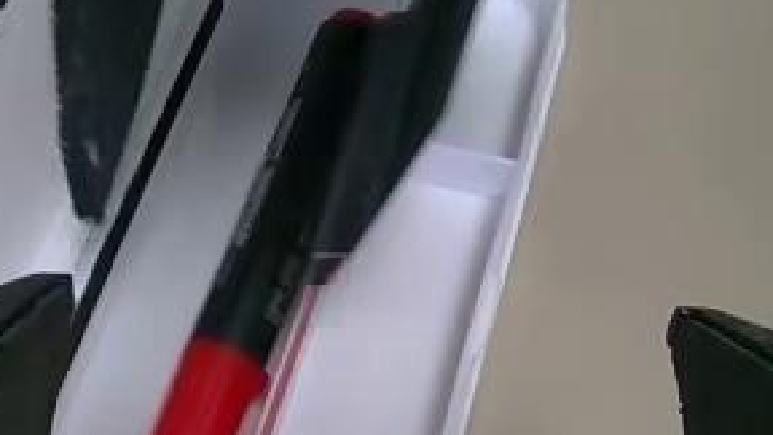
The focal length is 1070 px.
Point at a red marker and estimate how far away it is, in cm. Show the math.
Position in the image: (216, 385)
Endpoints: (230, 245), (304, 276)
Size in the image = √((304 − 230)² + (276 − 245)²) = 80 px
Real size ≈ 1.7 cm
Distance from the camera = focal length × real size ÷ size in the image = 1070 × 1.7 ÷ 80 = 22.7 cm
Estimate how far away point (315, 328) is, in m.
0.234
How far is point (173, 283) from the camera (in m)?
0.237
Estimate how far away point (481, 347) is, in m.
0.231
